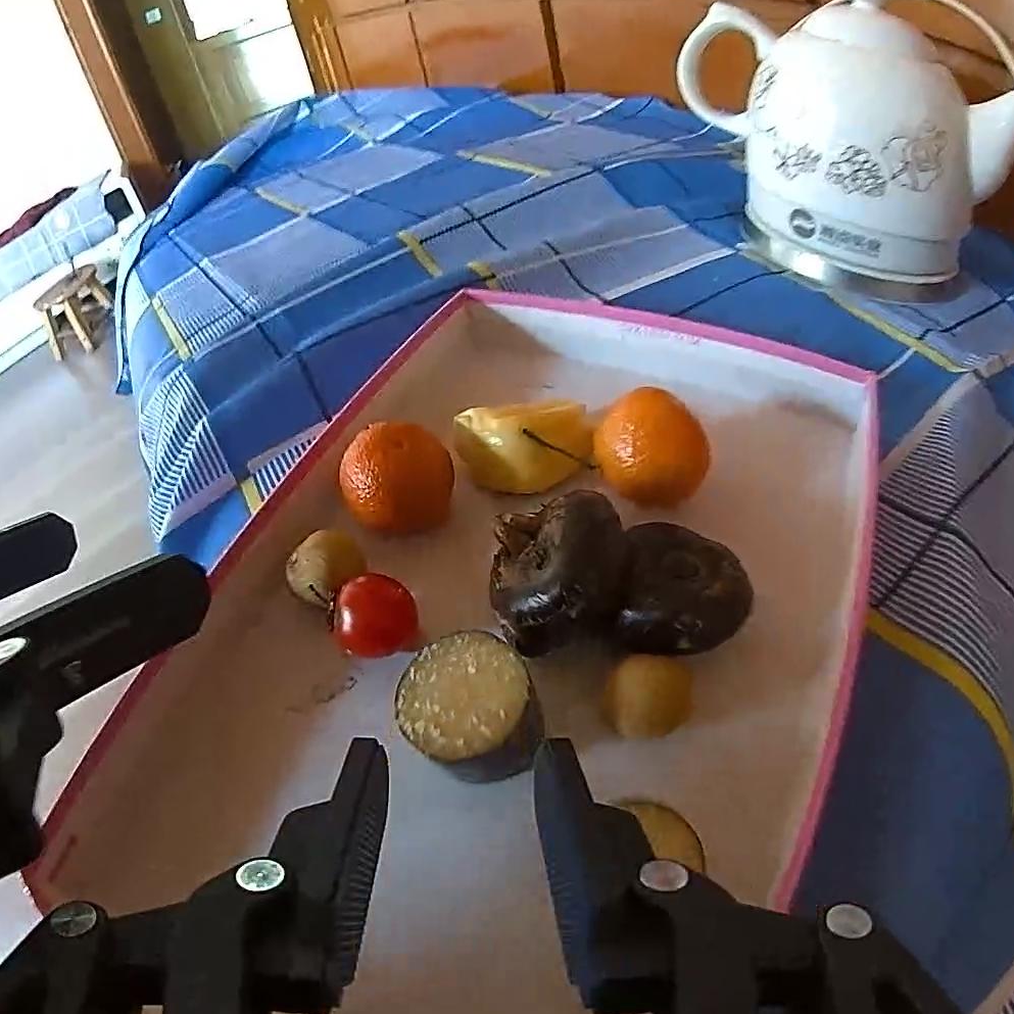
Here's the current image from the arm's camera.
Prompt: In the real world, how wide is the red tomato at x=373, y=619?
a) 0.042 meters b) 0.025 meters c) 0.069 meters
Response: b

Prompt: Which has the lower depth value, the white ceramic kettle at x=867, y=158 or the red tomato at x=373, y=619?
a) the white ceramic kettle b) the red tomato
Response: b

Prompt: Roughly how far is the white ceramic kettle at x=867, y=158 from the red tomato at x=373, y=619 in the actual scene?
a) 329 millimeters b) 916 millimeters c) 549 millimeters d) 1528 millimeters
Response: a

